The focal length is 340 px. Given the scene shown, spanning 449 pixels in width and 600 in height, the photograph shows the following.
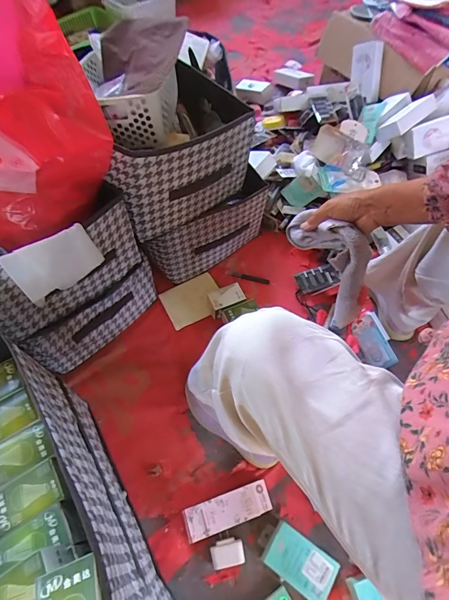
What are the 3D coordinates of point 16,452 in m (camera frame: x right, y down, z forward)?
(-0.260, 0.191, 0.431)

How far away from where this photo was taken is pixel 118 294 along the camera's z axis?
28.45 inches

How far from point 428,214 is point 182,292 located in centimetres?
55.4

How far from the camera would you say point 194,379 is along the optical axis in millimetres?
558

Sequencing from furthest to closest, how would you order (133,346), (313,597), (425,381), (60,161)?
(133,346)
(313,597)
(60,161)
(425,381)

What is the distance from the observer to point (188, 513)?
60.5cm

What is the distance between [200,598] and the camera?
577mm

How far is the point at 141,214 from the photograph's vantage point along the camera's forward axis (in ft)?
2.066

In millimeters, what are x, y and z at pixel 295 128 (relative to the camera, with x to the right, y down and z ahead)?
(213, -514, 1034)

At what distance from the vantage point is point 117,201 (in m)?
0.573

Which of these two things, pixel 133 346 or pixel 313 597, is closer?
pixel 313 597

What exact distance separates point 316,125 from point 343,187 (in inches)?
11.34

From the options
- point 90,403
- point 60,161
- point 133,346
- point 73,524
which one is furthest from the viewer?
point 133,346

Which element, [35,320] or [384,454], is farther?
[35,320]

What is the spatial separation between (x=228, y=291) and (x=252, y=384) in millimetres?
510

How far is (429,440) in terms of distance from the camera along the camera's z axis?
0.210m

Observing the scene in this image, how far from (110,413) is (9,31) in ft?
2.126

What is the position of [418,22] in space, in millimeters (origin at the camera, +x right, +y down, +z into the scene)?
(524, -746, 927)

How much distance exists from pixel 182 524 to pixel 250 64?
5.403 feet

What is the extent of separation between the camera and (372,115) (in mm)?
918

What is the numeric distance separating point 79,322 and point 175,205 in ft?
1.000

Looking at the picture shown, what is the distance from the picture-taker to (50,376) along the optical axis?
0.531 meters

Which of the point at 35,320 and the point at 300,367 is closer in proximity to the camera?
the point at 300,367
